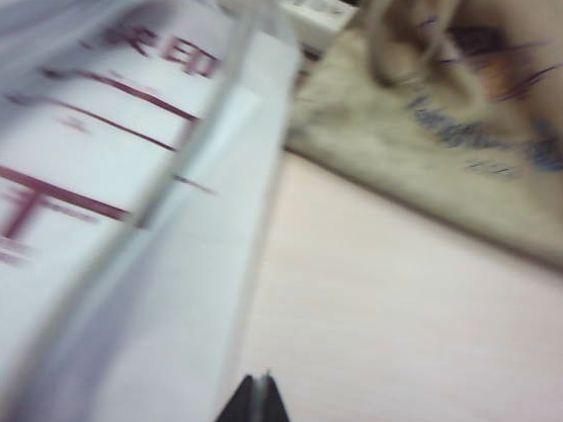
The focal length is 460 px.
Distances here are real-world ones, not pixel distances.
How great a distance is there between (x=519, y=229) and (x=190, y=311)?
237 mm

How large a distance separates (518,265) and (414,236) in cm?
7.8

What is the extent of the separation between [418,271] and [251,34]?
0.743ft

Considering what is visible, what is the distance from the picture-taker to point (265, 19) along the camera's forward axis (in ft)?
1.31

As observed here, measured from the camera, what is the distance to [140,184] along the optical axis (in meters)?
0.23

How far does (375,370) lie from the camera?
8.87 inches

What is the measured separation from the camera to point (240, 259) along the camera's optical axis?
236 mm

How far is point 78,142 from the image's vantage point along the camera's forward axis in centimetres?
23.5

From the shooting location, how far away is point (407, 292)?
267mm

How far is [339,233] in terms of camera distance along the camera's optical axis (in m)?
0.29

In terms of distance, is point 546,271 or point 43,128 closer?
point 43,128

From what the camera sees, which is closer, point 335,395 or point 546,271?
point 335,395

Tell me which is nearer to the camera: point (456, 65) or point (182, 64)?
point (182, 64)

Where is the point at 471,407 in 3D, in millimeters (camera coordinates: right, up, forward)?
(93, -96, 225)

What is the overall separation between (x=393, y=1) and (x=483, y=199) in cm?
18.8

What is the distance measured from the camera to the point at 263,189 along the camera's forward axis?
27.3cm

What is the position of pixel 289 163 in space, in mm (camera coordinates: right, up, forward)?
(5, 34, 322)

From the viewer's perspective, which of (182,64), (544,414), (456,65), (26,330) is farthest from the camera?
(456,65)

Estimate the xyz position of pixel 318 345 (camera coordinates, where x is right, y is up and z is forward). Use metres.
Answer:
(0.018, -0.066, 0.227)

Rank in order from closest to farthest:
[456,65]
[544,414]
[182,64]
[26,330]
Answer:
[26,330] → [544,414] → [182,64] → [456,65]

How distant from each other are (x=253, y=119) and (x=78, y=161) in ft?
0.38

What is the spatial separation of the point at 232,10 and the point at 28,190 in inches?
9.78

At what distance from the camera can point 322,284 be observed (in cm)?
25.4
